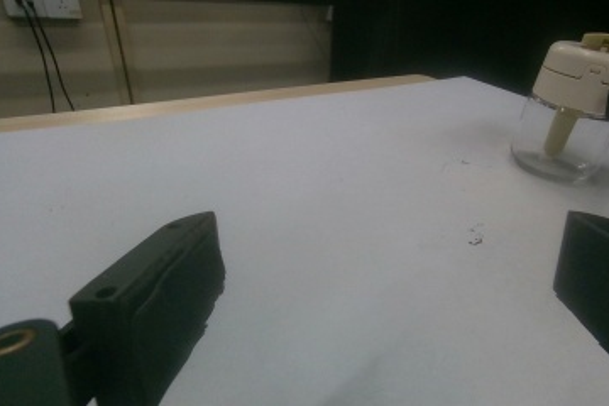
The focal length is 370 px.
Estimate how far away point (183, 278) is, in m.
0.074
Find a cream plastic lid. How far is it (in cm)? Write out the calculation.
Pixel: (591, 66)
Edge pixels: (580, 109), (605, 34)
Size in the image = √((605 − 580)² + (109 − 34)²) = 79 px
True size ≈ 6.3 cm
Depth = focal length × true size ÷ size in the image = 370 × 6.3 ÷ 79 = 29.5 cm
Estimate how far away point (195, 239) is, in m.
0.080
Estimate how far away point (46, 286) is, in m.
0.181
